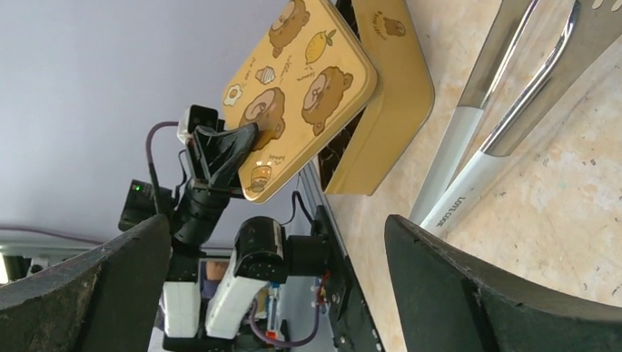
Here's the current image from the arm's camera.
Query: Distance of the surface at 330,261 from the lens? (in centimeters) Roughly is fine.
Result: About 59 cm.
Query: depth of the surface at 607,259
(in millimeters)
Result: About 188 mm.
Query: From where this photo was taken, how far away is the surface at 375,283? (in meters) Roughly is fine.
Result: About 0.45 m.
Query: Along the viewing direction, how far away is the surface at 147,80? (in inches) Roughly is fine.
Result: About 29 in.
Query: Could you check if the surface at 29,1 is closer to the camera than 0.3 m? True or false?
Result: False.
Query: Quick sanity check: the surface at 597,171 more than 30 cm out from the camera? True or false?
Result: False.
